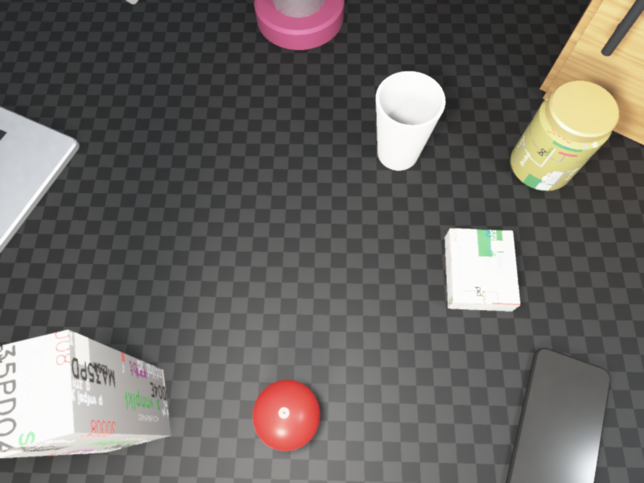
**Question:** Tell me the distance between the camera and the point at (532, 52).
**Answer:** 675mm.

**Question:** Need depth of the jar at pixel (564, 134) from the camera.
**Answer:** 501mm.

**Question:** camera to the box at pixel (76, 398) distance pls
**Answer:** 325mm.

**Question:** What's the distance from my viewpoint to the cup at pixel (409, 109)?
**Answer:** 581mm.

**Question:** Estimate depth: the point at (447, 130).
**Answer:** 631mm.

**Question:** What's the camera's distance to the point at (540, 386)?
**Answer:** 506mm.

